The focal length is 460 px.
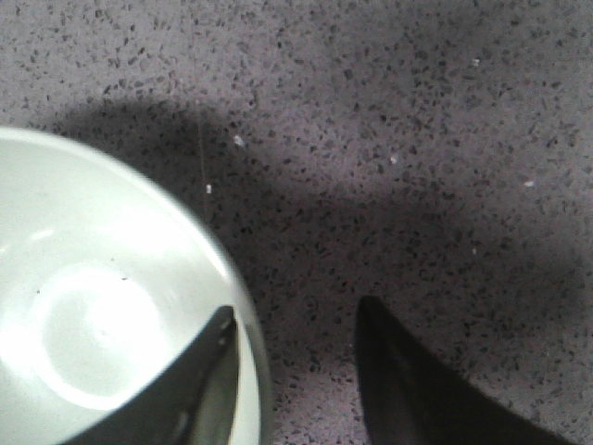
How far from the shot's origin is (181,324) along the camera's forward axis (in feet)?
0.53

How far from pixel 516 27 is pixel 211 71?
10.2cm

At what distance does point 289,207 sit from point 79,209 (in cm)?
6.9

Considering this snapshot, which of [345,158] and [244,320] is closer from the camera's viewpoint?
[244,320]

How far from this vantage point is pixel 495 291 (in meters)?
0.15

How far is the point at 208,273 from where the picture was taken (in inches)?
5.99

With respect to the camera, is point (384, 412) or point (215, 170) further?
point (215, 170)

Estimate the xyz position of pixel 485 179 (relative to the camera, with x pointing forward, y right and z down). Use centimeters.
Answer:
(15.4, 6.4, -1.1)

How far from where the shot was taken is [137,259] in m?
0.16

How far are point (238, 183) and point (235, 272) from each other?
6.0 centimetres

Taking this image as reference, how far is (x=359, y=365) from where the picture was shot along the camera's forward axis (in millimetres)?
109

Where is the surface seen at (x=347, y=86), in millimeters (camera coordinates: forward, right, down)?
(155, 18, -42)

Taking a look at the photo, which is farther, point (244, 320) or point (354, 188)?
point (354, 188)

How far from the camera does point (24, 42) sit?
0.527 feet

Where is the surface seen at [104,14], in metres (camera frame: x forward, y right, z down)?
(0.158, -0.065, -0.068)

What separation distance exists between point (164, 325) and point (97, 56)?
0.10 m

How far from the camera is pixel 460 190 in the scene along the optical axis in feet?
0.51

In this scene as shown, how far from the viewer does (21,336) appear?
166 mm

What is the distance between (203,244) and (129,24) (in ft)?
0.32

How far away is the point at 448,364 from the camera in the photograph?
158 millimetres

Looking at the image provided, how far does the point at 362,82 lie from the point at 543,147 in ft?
0.21
